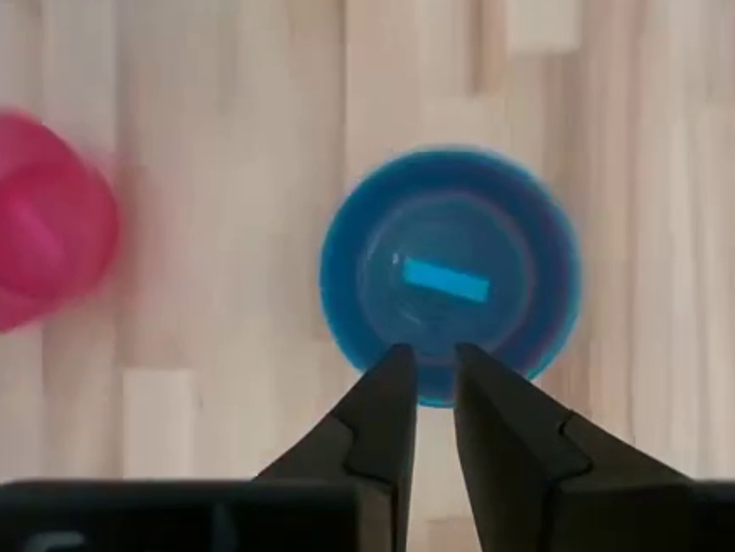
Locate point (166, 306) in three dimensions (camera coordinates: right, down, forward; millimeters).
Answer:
(-119, 18, 328)

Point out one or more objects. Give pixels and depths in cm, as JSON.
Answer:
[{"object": "blue bowl", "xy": [447, 276], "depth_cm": 29.3}]

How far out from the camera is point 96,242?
32.6 centimetres

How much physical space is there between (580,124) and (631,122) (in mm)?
29

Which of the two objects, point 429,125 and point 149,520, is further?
point 429,125

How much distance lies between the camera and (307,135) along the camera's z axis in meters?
0.323

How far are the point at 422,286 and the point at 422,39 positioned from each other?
14.6 cm

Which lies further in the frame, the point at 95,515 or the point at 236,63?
the point at 236,63

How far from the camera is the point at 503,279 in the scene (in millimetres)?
291

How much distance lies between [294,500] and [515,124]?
310 mm

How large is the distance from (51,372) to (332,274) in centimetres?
19.3

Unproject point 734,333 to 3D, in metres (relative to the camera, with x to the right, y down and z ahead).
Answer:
(0.210, 0.033, 0.303)

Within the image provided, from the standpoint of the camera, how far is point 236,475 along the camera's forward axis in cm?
32.3

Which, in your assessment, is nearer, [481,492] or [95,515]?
[95,515]

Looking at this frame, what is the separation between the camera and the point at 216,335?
1.066 ft

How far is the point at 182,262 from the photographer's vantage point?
32.7cm

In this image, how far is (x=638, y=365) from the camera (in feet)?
1.006

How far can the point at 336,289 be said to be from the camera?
0.269 metres
